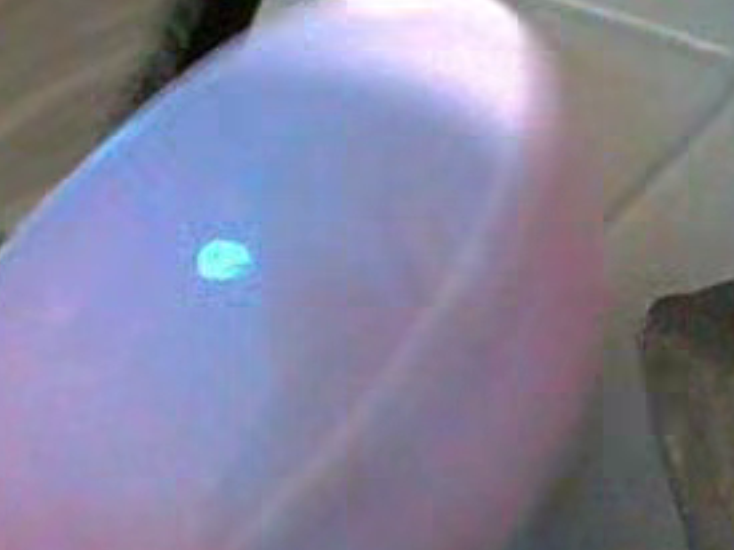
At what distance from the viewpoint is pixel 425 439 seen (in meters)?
0.13

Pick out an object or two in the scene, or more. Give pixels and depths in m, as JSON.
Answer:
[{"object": "bowl", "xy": [257, 369], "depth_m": 0.227}]

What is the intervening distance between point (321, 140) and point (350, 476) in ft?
0.36

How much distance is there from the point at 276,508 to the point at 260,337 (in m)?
0.11

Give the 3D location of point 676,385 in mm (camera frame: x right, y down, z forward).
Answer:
(26, 10, 101)

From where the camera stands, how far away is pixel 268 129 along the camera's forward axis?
0.744 ft

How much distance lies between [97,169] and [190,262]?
0.098 ft

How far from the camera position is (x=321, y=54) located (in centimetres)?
21.4

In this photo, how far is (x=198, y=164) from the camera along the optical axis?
235mm

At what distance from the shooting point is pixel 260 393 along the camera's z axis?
223 millimetres

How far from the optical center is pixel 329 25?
211mm

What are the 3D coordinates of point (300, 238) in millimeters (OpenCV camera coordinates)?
(-14, -8, 227)

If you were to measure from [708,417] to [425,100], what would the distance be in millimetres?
115

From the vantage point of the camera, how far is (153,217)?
9.38 inches

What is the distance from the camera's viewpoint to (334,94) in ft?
0.71
